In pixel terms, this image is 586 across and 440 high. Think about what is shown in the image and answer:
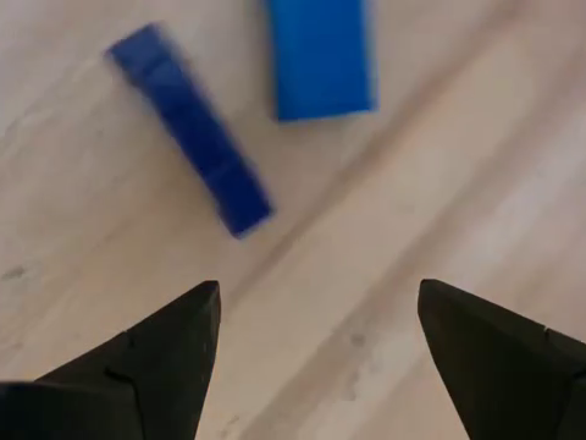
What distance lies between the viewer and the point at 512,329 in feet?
0.244

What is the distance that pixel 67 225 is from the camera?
0.447 ft

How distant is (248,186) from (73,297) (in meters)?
0.080

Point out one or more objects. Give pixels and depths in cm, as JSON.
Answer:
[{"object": "long dark blue block", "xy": [189, 128], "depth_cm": 11.1}, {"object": "lighter blue block", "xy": [321, 55], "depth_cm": 13.6}]

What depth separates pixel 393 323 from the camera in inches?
7.41

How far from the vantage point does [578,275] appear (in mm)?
222

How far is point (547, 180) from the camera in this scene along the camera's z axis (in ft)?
0.661

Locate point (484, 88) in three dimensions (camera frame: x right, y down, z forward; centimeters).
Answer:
(8.5, -5.9, 17.9)

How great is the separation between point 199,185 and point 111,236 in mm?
37

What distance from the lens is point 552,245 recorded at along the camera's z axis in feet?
0.693

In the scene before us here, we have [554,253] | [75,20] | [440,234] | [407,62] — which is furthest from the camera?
[554,253]

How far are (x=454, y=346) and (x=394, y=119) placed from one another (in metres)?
0.107

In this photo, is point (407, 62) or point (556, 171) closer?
point (407, 62)

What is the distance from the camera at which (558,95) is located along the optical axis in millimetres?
194

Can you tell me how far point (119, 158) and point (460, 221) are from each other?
15.2cm

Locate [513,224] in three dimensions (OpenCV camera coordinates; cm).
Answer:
(11.0, 0.2, 20.0)

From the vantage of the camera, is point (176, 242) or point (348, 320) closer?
point (176, 242)

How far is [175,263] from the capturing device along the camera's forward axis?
151 mm
